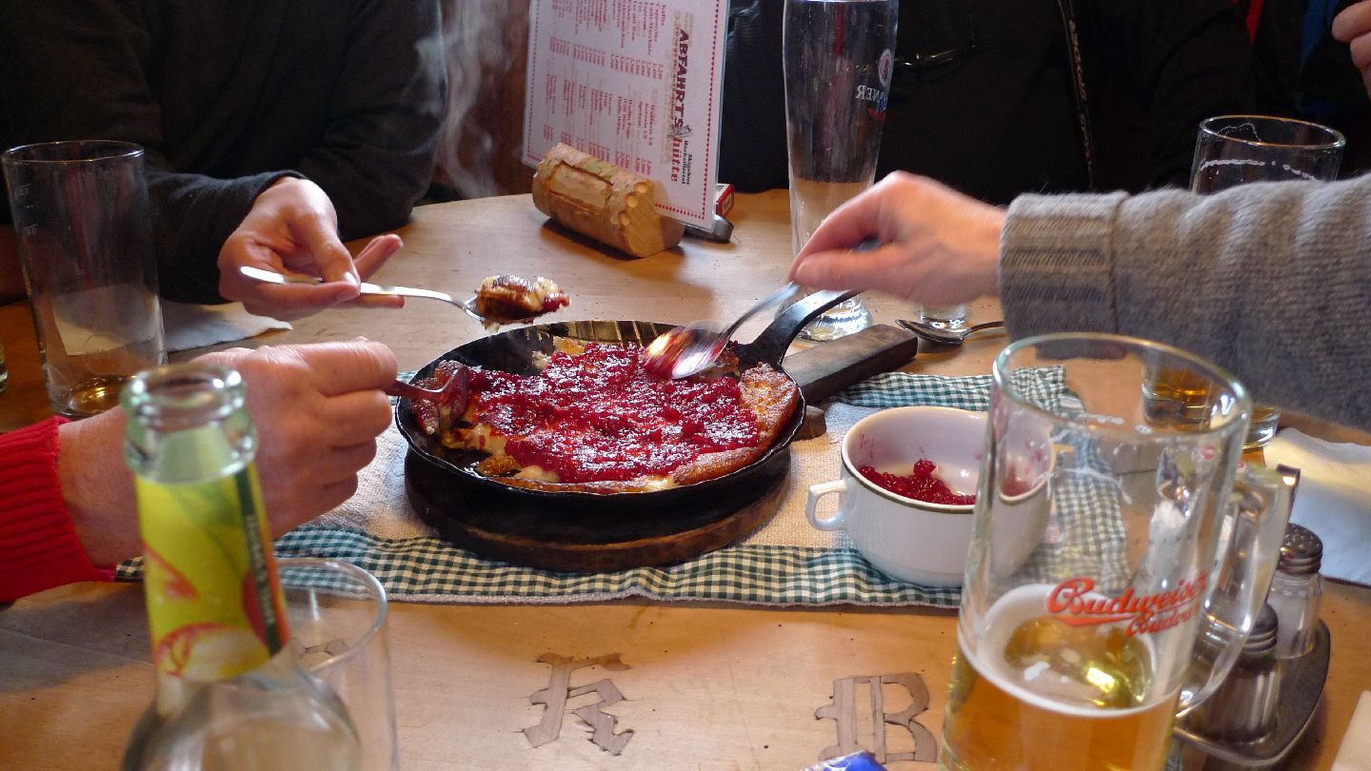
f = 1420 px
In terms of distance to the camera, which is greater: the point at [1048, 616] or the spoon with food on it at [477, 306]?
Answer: spoon with food on it at [477, 306]
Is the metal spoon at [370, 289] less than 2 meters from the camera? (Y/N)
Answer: Y.
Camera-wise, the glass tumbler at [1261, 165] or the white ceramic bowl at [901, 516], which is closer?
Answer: white ceramic bowl
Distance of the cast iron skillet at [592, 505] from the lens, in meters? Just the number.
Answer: 0.726
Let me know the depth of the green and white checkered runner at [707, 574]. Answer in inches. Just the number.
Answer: 27.8
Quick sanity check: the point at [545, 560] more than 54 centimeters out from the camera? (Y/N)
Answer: Y.
